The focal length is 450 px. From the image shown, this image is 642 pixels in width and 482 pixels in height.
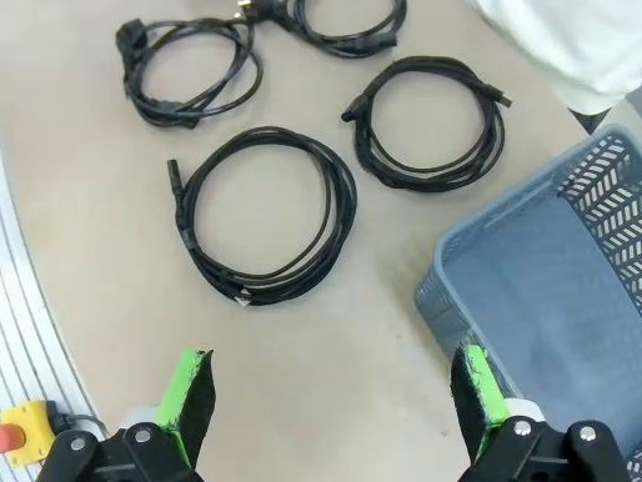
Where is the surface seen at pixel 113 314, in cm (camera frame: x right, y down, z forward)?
(-19.9, 7.0, 39.8)

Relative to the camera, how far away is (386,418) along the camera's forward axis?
1.225ft

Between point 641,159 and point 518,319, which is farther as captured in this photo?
point 518,319

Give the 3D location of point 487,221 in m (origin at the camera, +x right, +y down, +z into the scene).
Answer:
(0.126, -0.014, 0.327)

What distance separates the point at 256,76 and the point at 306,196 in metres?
0.145

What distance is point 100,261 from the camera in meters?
0.412

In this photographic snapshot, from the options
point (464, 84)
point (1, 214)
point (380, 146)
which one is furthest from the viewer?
point (1, 214)

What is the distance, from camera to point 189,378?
121mm

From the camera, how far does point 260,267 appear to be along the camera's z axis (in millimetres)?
411

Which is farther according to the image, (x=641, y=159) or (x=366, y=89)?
(x=366, y=89)

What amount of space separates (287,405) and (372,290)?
0.128m

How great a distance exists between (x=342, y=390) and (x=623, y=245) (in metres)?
0.307

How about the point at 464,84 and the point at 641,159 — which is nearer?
the point at 641,159

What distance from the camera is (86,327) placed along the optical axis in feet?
1.291

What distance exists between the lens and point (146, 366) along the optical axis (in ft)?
1.263

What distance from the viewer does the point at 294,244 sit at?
0.418m

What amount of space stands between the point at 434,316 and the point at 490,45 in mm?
347

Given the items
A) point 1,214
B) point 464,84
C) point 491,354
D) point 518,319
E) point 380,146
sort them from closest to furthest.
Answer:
point 491,354 → point 518,319 → point 380,146 → point 464,84 → point 1,214

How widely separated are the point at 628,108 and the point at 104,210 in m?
1.921

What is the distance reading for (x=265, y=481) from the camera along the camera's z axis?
1.173 feet

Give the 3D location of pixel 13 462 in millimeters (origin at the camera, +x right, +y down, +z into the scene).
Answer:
(-389, 279, 424)

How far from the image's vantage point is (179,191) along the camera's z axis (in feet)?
1.369

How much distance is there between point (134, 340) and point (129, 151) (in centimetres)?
19.7
